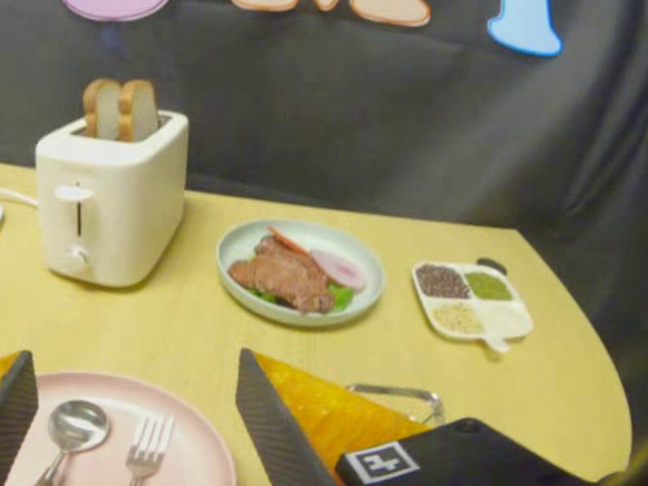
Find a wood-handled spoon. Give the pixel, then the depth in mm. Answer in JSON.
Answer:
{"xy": [49, 473], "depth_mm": 201}

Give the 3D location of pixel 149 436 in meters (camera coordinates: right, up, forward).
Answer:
(-0.109, -0.167, 0.265)

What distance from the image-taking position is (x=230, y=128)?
2.255 feet

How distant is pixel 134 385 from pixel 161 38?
608 mm

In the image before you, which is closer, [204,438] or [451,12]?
[204,438]

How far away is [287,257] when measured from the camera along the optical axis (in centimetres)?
46.2

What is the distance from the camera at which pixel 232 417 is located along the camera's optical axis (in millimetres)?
309

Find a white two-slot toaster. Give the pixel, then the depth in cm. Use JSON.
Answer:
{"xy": [109, 208], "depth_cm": 36.7}

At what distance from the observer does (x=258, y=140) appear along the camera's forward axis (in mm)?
702

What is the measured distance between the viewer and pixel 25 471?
0.20 m

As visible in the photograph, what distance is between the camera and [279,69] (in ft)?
2.08

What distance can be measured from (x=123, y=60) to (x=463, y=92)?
0.59 m

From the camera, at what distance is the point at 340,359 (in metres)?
0.40

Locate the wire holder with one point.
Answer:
[401,395]

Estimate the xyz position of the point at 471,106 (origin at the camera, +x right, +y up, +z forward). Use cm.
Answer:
(27.7, 24.6, 67.9)

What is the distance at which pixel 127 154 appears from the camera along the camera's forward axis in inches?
13.76

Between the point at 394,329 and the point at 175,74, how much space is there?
1.837 ft

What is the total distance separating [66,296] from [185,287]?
0.419 feet

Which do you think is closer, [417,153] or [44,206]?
[44,206]

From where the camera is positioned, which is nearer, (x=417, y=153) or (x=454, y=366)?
(x=454, y=366)
